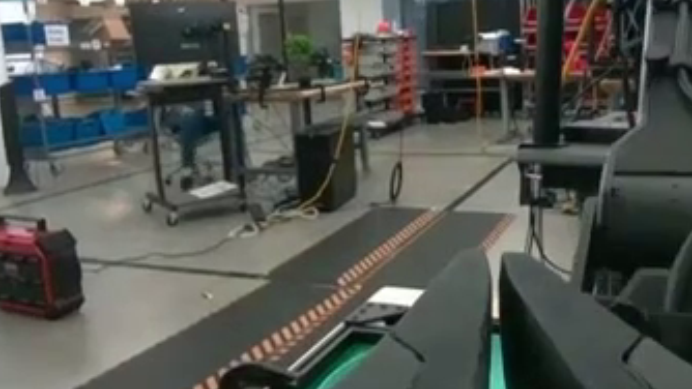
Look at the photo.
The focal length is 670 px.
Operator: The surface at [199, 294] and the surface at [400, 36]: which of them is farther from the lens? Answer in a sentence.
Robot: Between the surface at [400, 36] and the surface at [199, 294], the one that lies farther from the camera is the surface at [400, 36].
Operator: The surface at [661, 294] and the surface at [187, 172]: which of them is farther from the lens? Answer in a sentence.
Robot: Between the surface at [187, 172] and the surface at [661, 294], the one that lies farther from the camera is the surface at [187, 172].
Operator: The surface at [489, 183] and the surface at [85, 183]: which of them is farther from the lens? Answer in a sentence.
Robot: Between the surface at [85, 183] and the surface at [489, 183], the one that lies farther from the camera is the surface at [85, 183].
